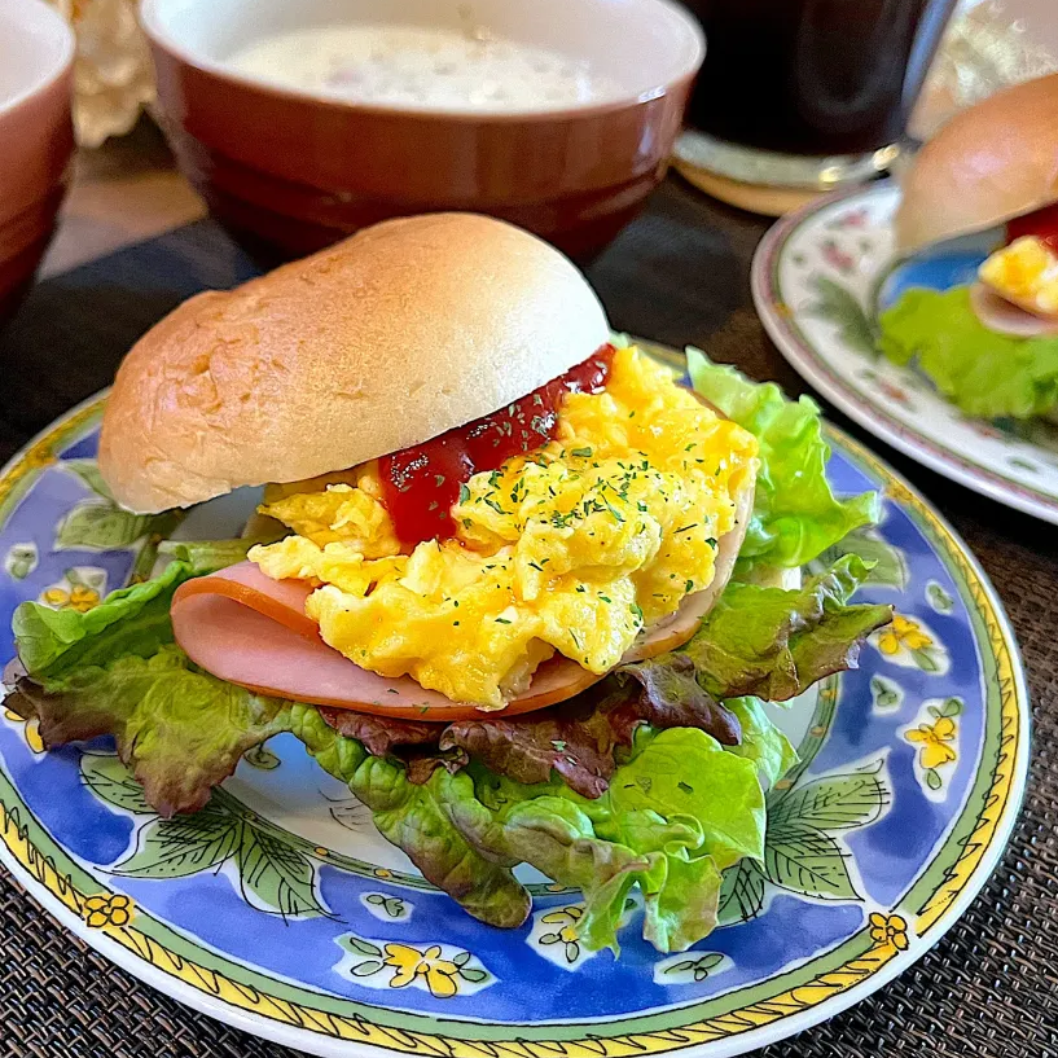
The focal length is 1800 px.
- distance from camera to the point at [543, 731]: 12.0 in
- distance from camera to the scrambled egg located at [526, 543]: 12.0 in
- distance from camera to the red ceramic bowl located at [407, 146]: 14.8 in
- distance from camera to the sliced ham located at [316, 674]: 12.0 in
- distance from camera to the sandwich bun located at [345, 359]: 12.2 in
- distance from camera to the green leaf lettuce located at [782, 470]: 14.1 in
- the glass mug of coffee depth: 18.8 in
